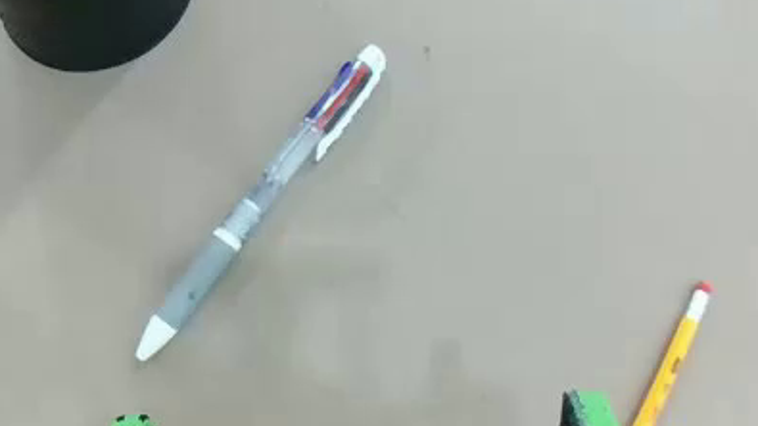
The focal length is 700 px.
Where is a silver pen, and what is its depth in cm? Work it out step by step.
Location: (331, 116)
Edges: (138, 359), (381, 50)
Apparent size = √((381 - 138)² + (359 - 50)²) = 393 px
Real size ≈ 14.3 cm
Depth = focal length × real size / apparent size = 700 × 14.3 / 393 = 25.5 cm
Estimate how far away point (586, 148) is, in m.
0.269
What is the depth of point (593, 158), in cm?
26.9
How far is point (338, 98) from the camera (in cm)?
24.8
